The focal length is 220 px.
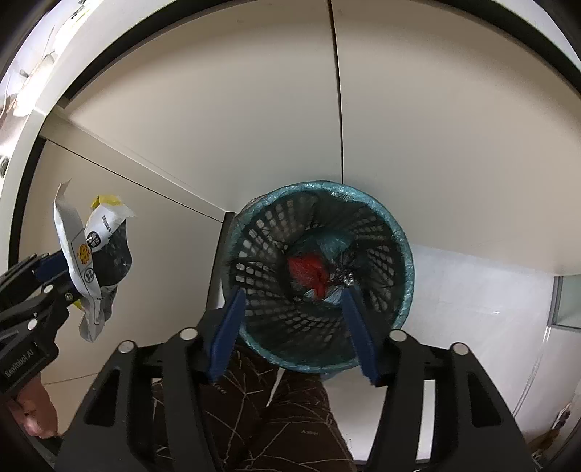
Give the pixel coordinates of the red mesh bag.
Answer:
(309, 272)

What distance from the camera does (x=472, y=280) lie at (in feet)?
2.187

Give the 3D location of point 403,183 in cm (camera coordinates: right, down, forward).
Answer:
(14.5, -7.2, 27.2)

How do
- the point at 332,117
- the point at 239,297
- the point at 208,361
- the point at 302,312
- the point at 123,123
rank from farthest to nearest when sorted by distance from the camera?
the point at 302,312, the point at 123,123, the point at 332,117, the point at 239,297, the point at 208,361

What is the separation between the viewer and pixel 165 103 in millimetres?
183

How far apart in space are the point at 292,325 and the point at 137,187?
0.449 meters

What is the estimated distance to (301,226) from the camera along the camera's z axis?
1.458 feet

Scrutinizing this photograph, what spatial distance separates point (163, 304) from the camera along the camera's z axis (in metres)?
0.555

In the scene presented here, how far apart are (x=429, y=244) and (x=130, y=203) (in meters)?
0.779

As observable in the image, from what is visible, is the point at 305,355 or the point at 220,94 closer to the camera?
the point at 220,94

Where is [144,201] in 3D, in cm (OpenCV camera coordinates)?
(-35.9, -8.3, 43.7)

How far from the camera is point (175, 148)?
30.7 cm

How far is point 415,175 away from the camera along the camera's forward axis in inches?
9.43

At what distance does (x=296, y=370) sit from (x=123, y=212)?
0.297m

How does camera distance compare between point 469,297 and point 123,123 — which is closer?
point 123,123

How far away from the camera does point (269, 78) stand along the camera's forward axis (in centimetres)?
14.5

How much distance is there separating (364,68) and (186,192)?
58.8 cm

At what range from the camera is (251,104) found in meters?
0.182

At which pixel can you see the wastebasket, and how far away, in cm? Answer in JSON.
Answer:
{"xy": [392, 225], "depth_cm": 28.1}
